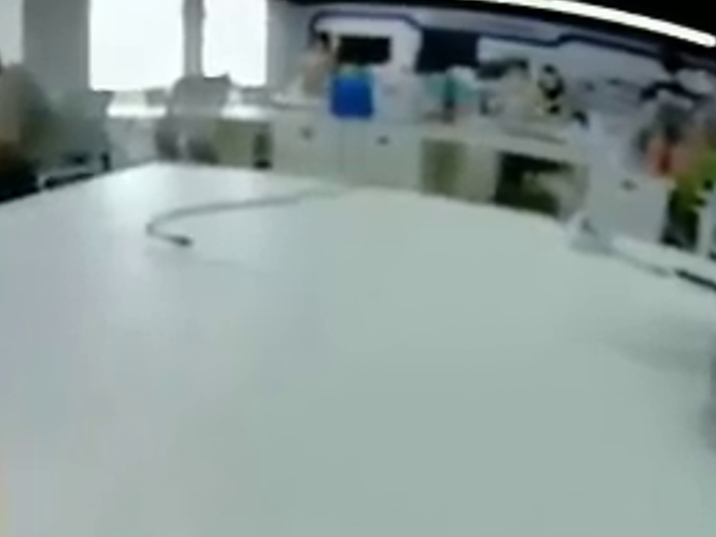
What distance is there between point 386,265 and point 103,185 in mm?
677

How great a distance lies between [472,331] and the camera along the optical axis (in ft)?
1.75

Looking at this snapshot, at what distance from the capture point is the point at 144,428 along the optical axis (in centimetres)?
34.0

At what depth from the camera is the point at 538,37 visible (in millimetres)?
4891

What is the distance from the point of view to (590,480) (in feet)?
1.09

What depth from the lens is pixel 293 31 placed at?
17.375 ft

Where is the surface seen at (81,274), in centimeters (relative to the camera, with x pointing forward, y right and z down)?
(59.8, -30.6, 0.0)

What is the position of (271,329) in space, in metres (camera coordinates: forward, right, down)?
(0.499, -0.075, 0.053)

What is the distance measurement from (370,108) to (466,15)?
7.966ft

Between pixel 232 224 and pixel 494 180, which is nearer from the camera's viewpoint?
pixel 232 224

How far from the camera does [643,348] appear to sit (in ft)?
1.78

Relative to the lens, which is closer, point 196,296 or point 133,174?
point 196,296

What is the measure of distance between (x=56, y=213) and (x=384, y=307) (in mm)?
604

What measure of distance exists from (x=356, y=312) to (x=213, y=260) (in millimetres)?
207

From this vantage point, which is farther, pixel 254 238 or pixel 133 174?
pixel 133 174

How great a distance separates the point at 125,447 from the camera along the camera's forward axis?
1.047ft

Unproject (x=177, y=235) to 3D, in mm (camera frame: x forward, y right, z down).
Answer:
(758, -240, -48)

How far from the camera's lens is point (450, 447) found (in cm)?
35.7

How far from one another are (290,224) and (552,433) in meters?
0.55

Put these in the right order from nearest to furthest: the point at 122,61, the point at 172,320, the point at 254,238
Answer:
the point at 172,320, the point at 254,238, the point at 122,61

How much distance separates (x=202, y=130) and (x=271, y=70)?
2.71m

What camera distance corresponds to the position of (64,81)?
11.662ft

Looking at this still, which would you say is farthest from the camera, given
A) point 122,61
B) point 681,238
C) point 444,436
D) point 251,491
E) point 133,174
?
point 122,61
